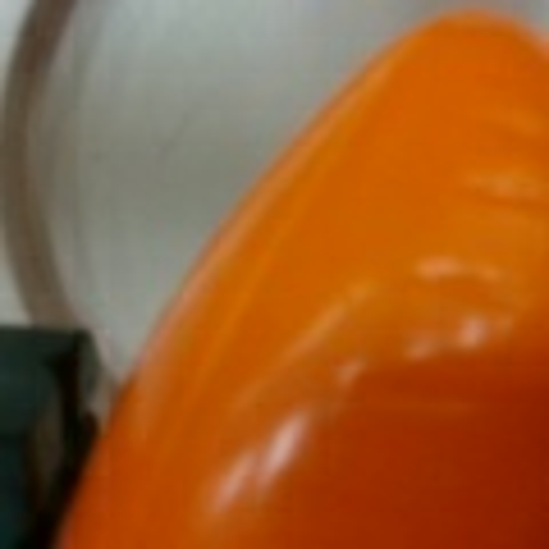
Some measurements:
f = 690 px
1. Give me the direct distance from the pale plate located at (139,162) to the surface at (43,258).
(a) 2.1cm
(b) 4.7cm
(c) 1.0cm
a
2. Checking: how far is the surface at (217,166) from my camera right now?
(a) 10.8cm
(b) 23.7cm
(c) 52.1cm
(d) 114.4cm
a
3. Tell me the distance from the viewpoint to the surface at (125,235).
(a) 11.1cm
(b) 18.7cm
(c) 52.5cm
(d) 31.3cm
a
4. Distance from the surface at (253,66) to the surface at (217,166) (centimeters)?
1.6cm
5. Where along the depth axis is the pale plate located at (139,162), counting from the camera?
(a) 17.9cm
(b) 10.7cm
b
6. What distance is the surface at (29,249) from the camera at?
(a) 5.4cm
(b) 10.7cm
b
